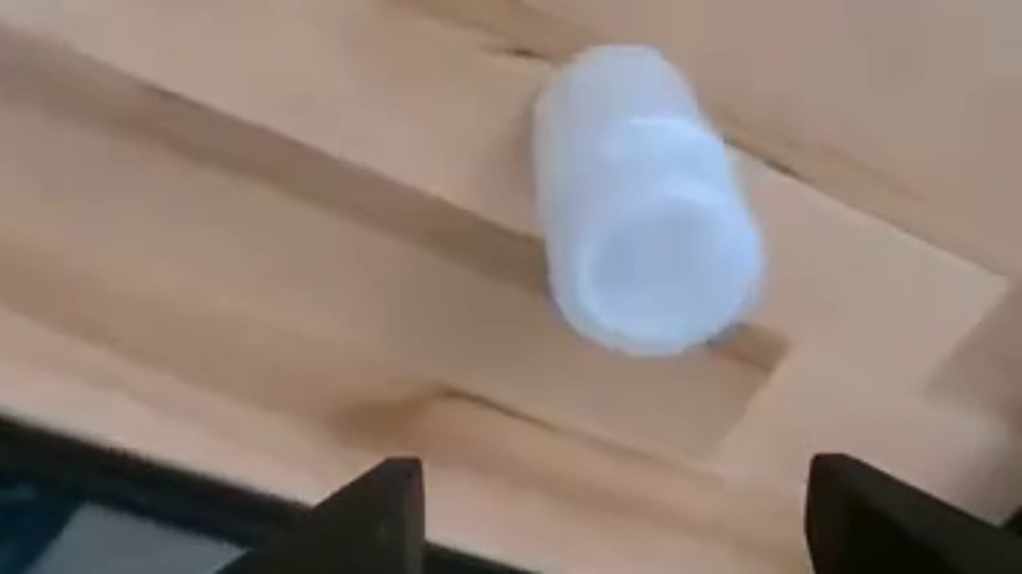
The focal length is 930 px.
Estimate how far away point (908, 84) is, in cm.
17.4
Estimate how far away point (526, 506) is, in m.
0.24
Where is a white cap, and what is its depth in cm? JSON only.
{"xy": [647, 216], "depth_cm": 12.8}
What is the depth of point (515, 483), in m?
0.23
